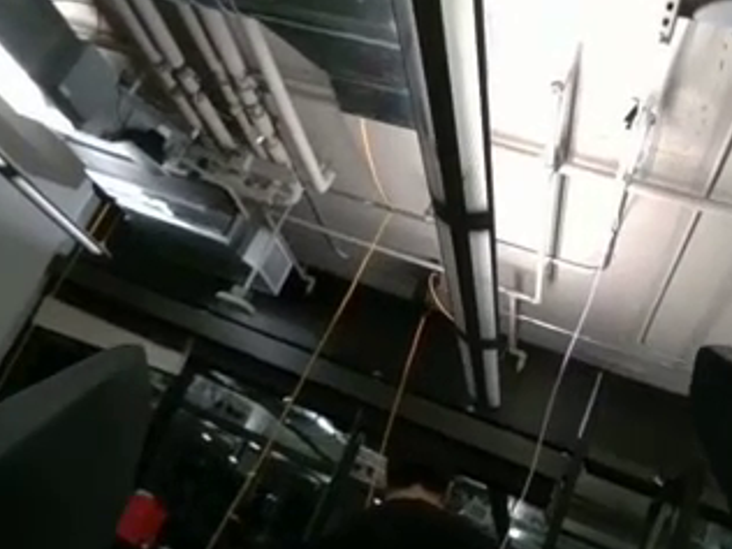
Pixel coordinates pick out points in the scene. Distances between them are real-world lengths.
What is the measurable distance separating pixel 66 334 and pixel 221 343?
1186 millimetres

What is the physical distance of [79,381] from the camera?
91mm

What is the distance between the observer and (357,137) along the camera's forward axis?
3937mm

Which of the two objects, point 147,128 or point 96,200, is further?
point 96,200

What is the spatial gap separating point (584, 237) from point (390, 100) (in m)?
1.73

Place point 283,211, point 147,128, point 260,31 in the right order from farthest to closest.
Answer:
point 283,211, point 147,128, point 260,31

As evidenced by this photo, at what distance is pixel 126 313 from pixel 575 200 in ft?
11.92

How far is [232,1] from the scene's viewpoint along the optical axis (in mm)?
2396

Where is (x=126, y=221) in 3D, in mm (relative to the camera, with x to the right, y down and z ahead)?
(-1911, -427, 5956)

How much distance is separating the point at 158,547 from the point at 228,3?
3755 mm

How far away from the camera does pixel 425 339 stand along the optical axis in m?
5.47

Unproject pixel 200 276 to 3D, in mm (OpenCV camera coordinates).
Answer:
(-1295, 15, 5865)

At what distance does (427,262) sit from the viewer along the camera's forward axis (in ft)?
16.12

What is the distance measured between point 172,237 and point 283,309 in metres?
1.05

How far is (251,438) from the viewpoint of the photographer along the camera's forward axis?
524.1cm

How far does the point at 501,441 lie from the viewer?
16.556 ft

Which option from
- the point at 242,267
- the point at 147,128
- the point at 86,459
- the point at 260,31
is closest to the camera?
the point at 86,459

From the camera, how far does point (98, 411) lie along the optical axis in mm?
89

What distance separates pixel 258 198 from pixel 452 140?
2900mm

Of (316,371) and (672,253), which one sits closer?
(672,253)

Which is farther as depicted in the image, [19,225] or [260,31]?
[19,225]

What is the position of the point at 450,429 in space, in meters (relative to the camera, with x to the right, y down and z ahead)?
(0.572, 1.049, 5.131)

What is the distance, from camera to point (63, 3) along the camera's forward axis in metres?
3.76
